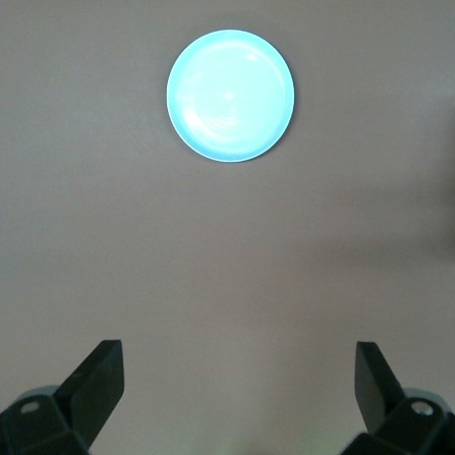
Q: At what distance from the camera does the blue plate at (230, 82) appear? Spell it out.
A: five hundred seventy-five millimetres
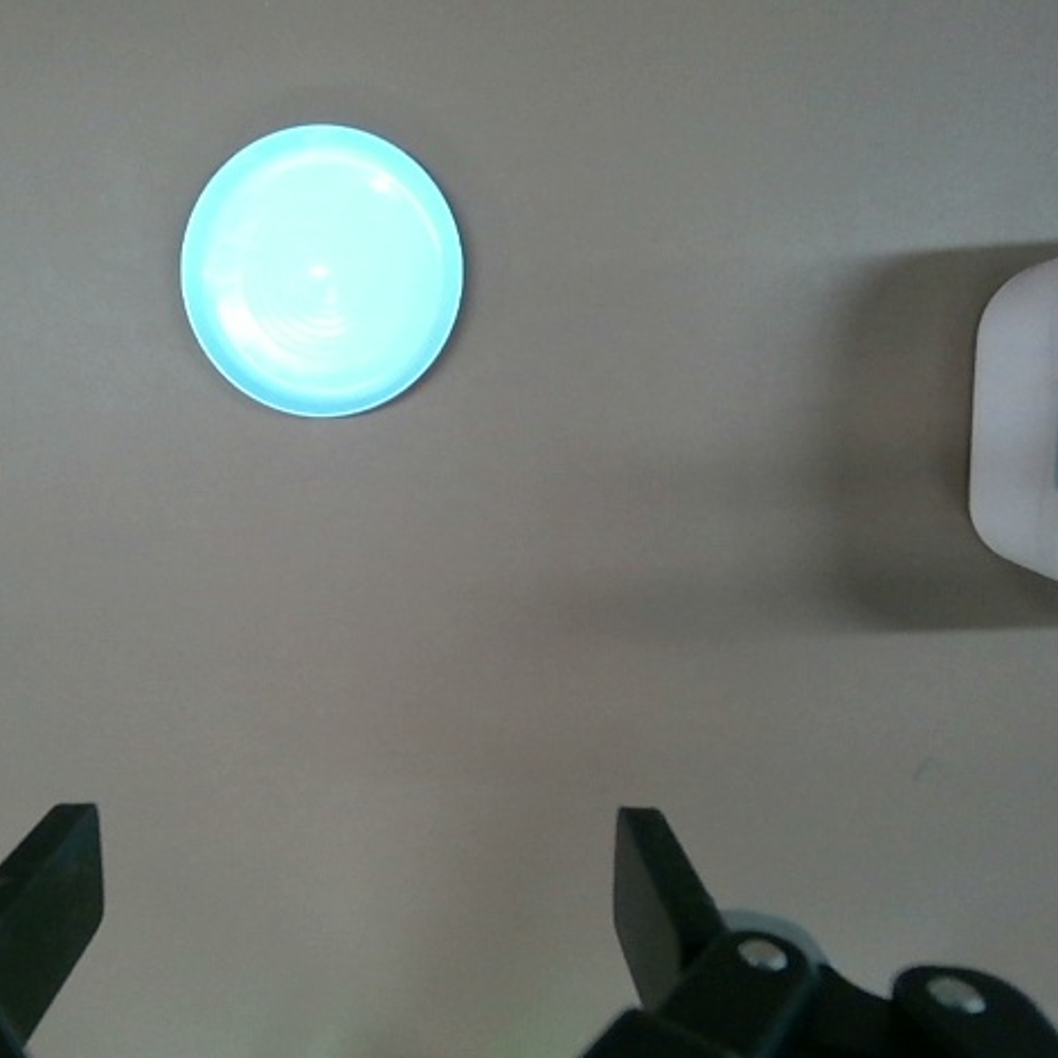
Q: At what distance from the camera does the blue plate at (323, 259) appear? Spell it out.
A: five hundred seventy-six millimetres
